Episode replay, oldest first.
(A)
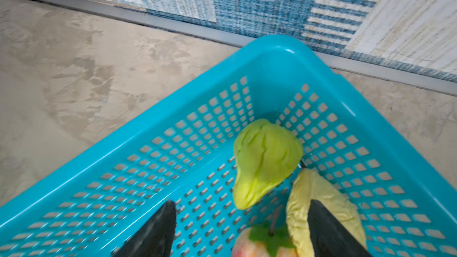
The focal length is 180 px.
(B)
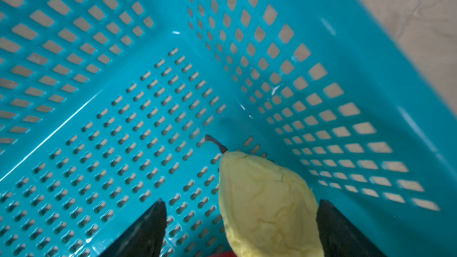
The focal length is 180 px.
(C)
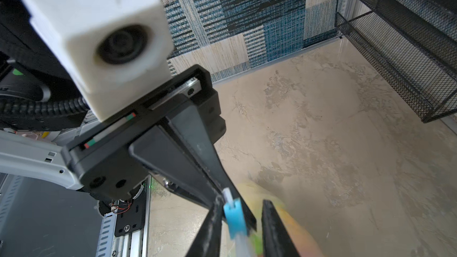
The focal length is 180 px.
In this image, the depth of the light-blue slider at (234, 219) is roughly 4 in.
